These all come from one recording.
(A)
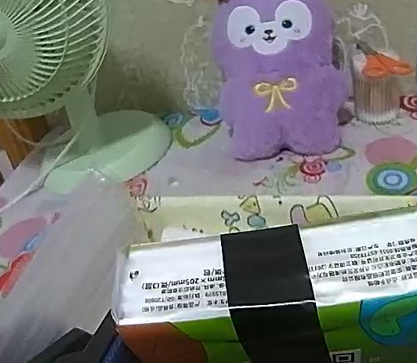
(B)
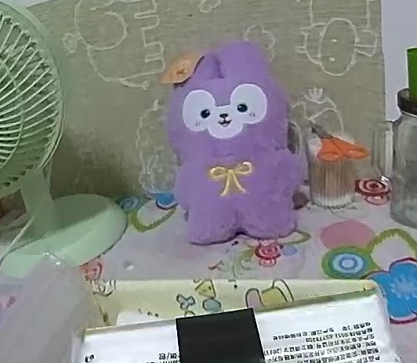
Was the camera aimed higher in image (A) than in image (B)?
no
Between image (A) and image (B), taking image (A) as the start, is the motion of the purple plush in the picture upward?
no
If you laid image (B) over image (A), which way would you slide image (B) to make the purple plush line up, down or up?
up
